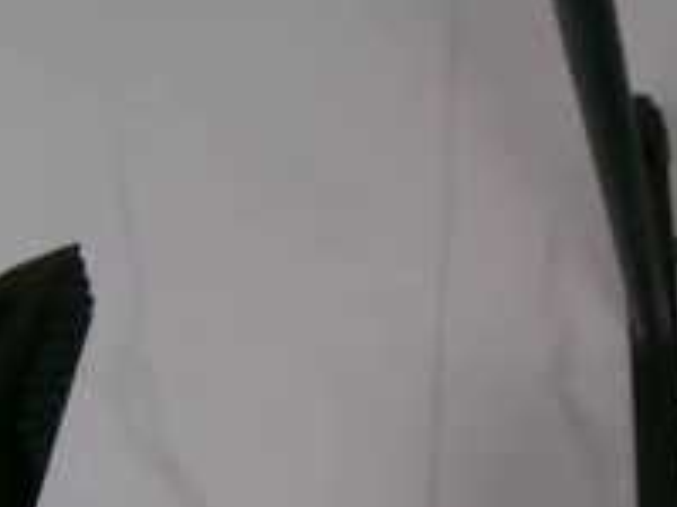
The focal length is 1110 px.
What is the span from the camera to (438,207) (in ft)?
2.902

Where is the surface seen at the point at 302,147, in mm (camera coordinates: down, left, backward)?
(-90, 28, -954)

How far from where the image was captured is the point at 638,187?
1.856 feet

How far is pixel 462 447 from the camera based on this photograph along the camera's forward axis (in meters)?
0.785

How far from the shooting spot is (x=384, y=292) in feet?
2.838

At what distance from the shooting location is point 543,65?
91.3cm

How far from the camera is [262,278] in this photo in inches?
35.62

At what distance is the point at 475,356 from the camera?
814mm

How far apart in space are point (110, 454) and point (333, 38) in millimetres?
412

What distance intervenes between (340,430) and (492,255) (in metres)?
0.179

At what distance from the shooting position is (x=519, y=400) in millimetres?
788

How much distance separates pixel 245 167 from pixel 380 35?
0.168 meters

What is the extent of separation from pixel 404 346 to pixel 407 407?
50 millimetres

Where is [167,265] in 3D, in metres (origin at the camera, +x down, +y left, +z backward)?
(0.011, 0.141, -0.939)

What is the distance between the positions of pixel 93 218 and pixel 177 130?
4.26 inches

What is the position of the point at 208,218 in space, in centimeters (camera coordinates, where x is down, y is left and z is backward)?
(-2.9, 10.8, -95.1)

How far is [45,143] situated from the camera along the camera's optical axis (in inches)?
41.18
